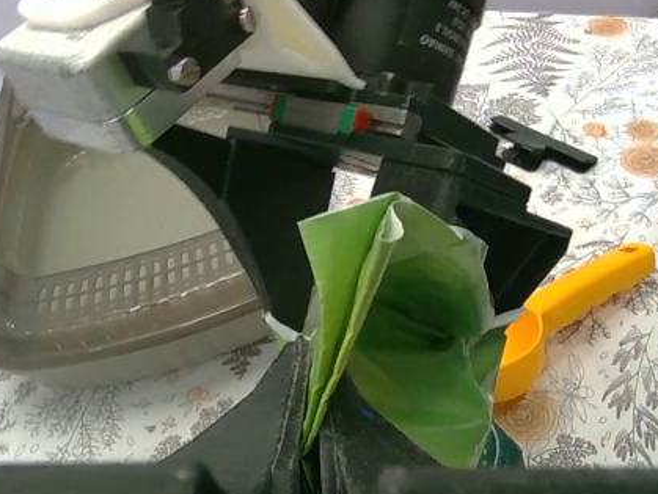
Relative to the camera, pixel (44, 87) sits at a depth of 13.2 cm.
The distance from the camera to pixel (115, 322) is 38.8 cm.
Of pixel (41, 250) and pixel (652, 314), the more remote from the camera is pixel (41, 250).
